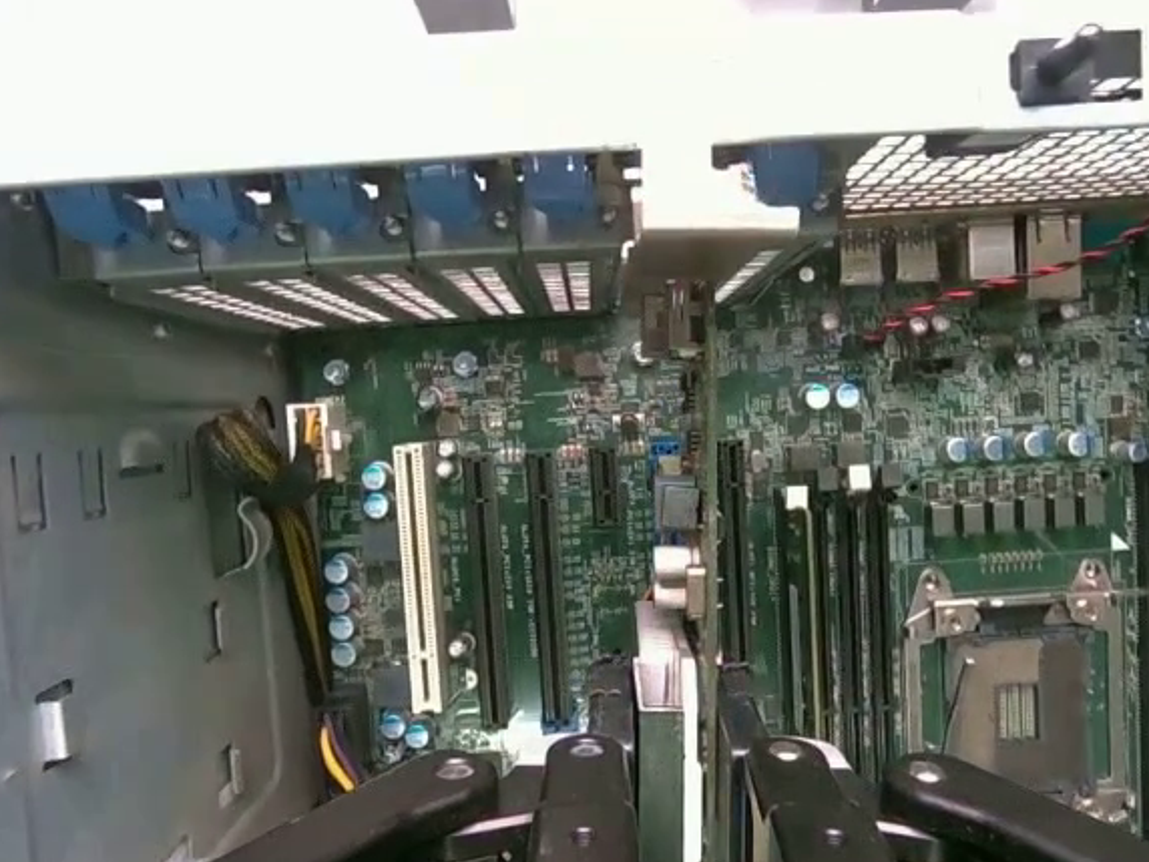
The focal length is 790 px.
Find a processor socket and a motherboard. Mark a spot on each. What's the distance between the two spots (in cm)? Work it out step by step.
Processor socket: pixel (1013, 692), depth ≈ 26.8 cm
Motherboard: pixel (583, 402), depth ≈ 26.1 cm
Difference across the image ≈ 17.6 cm
Depth difference = 26.8 - 26.1 = 0.7 cm
Total distance = √(difference across the image² + depth difference²) = √(17.6² + 0.7²) = 17.6 cm
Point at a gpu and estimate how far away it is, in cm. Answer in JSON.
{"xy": [665, 670], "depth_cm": 13.9}
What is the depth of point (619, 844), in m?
0.08
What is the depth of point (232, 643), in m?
0.21
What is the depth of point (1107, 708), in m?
0.27
